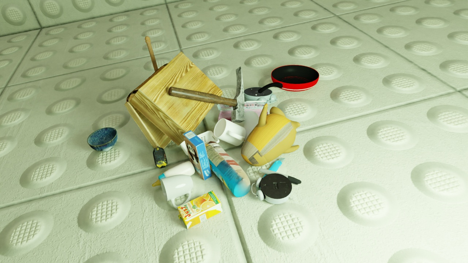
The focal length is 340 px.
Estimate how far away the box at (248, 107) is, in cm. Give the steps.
Opposite edges: (218, 108), (267, 102)
Physical span parallel to the image plane ≈ 19.7 cm
Span in pixels = √((267 - 218)² + (108 - 102)²) = 49 px
Distance from the camera = focal length × physical span / span in pixels = 340 × 19.7 / 49 = 136.7 cm
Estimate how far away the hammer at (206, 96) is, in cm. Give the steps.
Opposite edges: (168, 94), (243, 94)
Physical span parallel to the image plane ≈ 27.2 cm
Span in pixels = 243 - 168 = 75 px
Distance from the camera = focal length × physical span / span in pixels = 340 × 27.2 / 75 = 123.3 cm
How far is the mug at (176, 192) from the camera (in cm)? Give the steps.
Opposite edges: (176, 175), (176, 208)
Physical span parallel to the image plane ≈ 10.5 cm
Span in pixels = 208 - 175 = 33 px
Distance from the camera = focal length × physical span / span in pixels = 340 × 10.5 / 33 = 108.2 cm
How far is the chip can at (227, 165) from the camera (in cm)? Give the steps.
Opposite edges: (205, 144), (248, 192)
Physical span parallel to the image plane ≈ 21.2 cm
Span in pixels = √((248 - 205)² + (192 - 144)²) = 64 px
Distance from the camera = focal length × physical span / span in pixels = 340 × 21.2 / 64 = 112.6 cm
